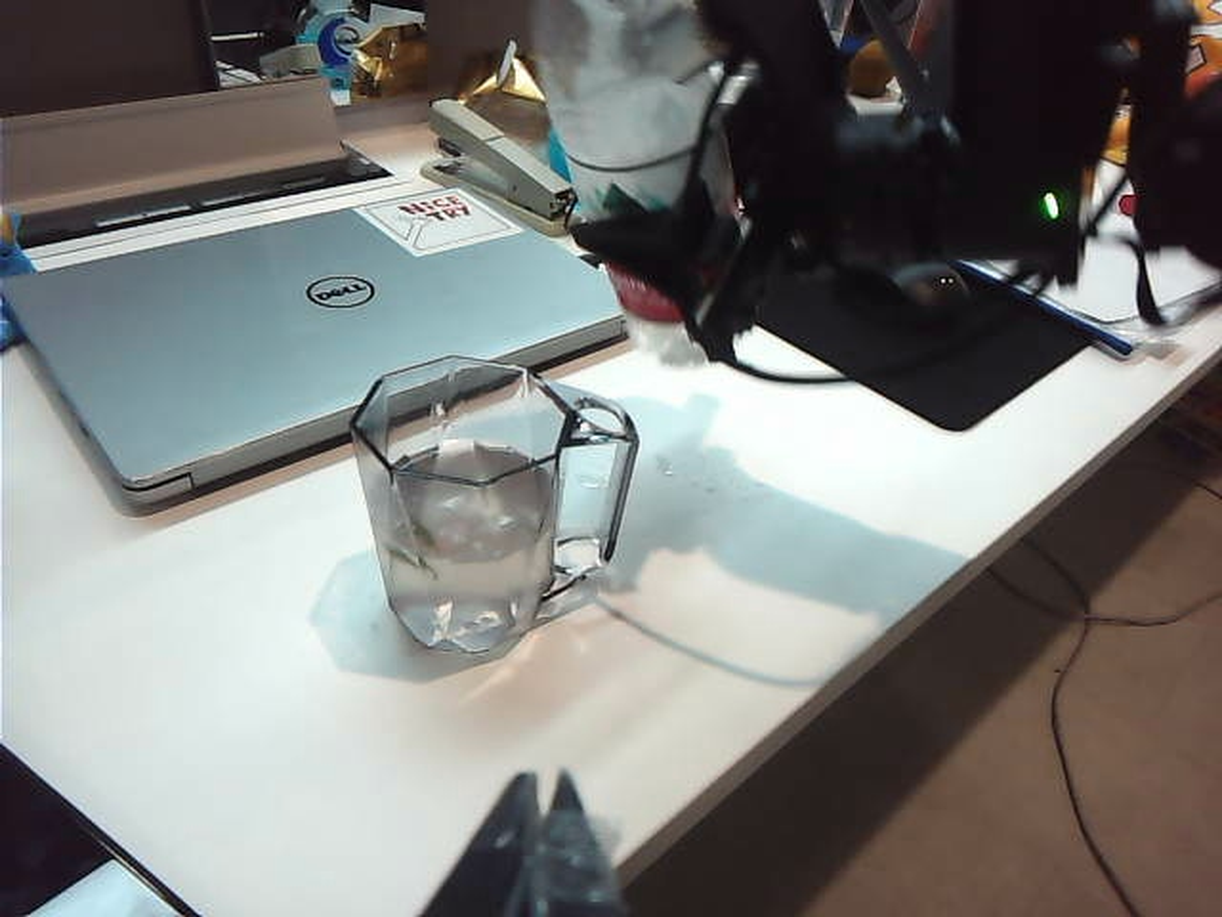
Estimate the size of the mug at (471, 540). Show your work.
Physical size ≈ 12.0 cm
Edge pixels: (448, 650), (509, 365)
Size in pixels = sqrt((509 - 448)^2 + (650 - 365)^2) = 291 px
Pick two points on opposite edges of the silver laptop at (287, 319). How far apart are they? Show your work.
Physical size ≈ 31.9 cm
Edge pixels: (64, 401), (532, 230)
Size in pixels = sqrt((532 - 64)^2 + (401 - 230)^2) = 498 px
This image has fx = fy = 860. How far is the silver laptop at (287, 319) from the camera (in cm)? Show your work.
Distance from the camera = focal length * physical size / size in pixels = 860 * 31.9 / 498 = 55.1 cm
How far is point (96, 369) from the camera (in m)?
0.45
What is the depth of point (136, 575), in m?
0.37
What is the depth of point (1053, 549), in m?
1.56
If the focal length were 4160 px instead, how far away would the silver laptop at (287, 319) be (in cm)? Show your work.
Distance from the camera = focal length * physical size / size in pixels = 4160 * 31.9 / 498 = 266.5 cm
